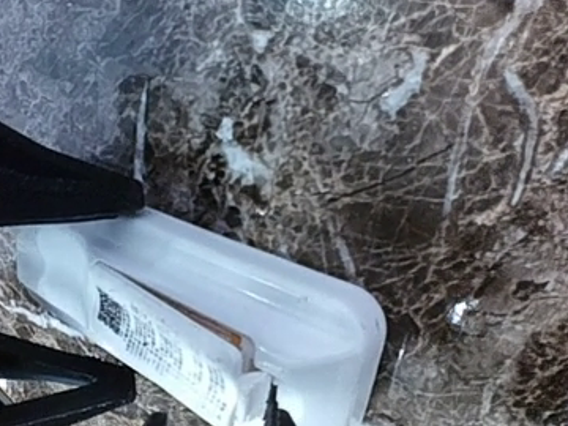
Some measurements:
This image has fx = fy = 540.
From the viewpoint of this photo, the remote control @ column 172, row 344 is 12.4cm away.
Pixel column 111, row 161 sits 16.2cm from the camera.
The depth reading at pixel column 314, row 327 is 11.6cm.
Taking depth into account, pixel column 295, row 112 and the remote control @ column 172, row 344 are 6.2cm apart.
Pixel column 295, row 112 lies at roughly 12.3cm from the camera.
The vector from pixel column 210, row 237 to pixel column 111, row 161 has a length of 4.9cm.
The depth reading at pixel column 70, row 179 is 14.3cm.
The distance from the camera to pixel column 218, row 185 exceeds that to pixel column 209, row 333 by 2.3cm.
